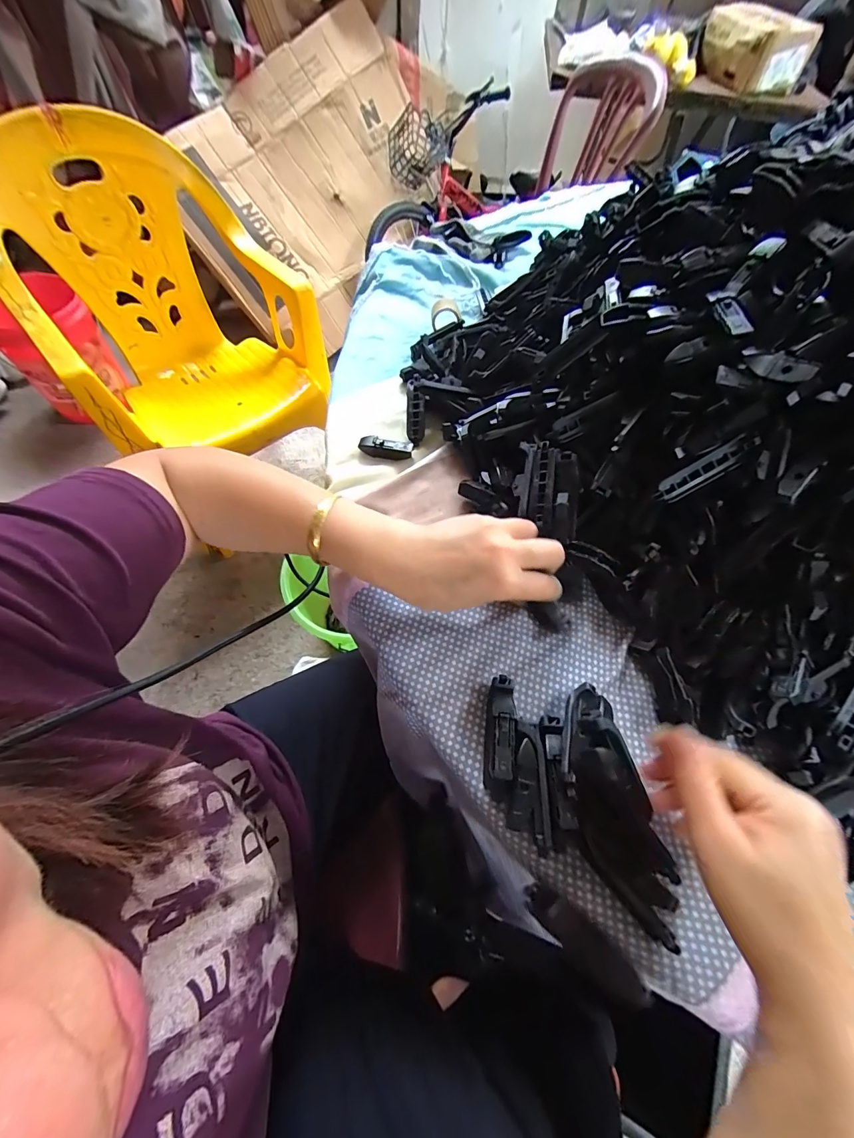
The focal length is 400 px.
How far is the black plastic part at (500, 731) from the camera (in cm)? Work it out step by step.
Edges: (504, 675), (496, 803)
True size ≈ 8.5 cm
Apparent size = √((504 − 496)² + (803 − 675)²) = 128 px
Depth = focal length × true size ÷ apparent size = 400 × 8.5 ÷ 128 = 26.6 cm
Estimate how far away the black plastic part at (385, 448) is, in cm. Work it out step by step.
Edges: (358, 444), (412, 453)
True size ≈ 5.3 cm
Apparent size = √((412 − 358)² + (453 − 444)²) = 55 px
Depth = focal length × true size ÷ apparent size = 400 × 5.3 ÷ 55 = 38.5 cm
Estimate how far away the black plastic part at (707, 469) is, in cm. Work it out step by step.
Edges: (655, 497), (758, 440)
True size ≈ 8.4 cm
Apparent size = √((758 − 655)² + (497 − 440)²) = 118 px
Depth = focal length × true size ÷ apparent size = 400 × 8.4 ÷ 118 = 28.5 cm
